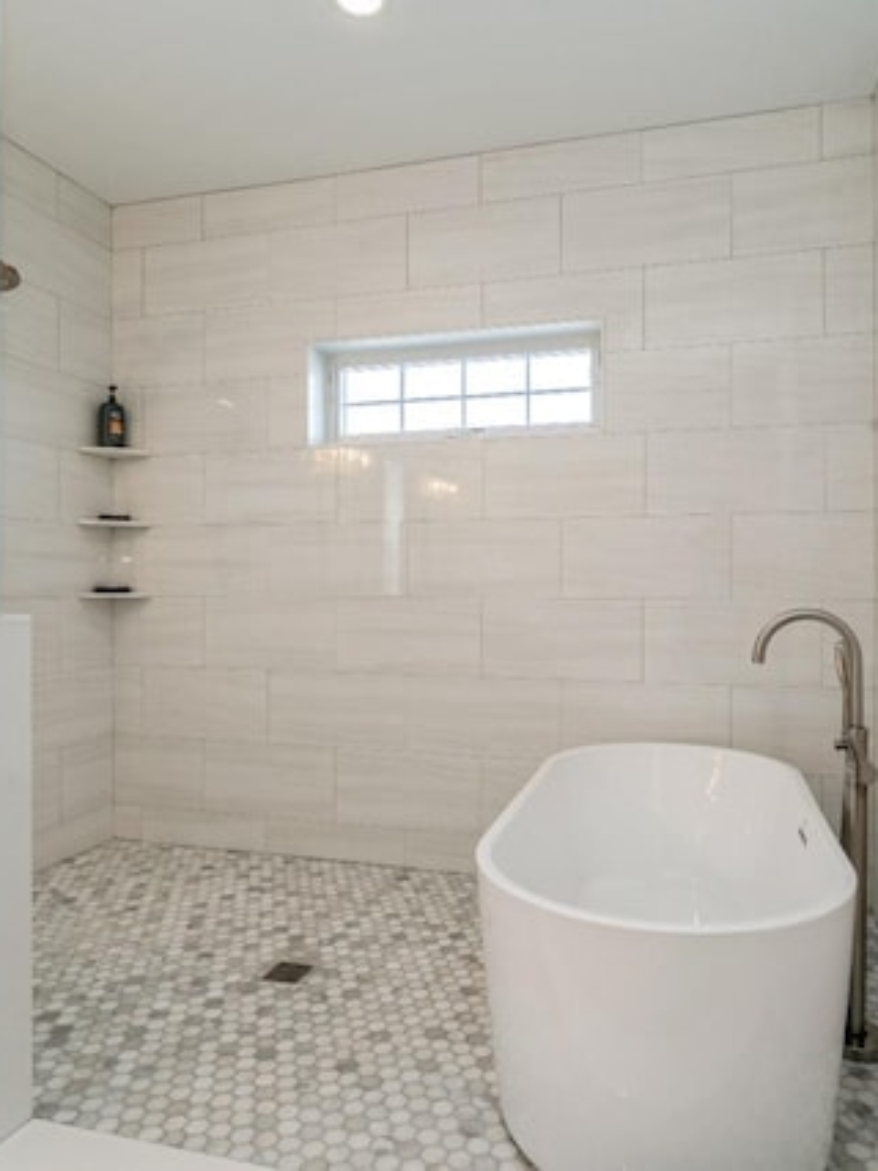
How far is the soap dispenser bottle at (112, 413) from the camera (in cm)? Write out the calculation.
Edge pixels: (111, 385), (111, 448)
Physical span ≈ 26.6 cm
Apparent span = 448 - 385 = 63 px
Focal length ≈ 740 px
Distance = focal length · physical span / apparent span = 740 · 26.6 / 63 = 312.4 cm
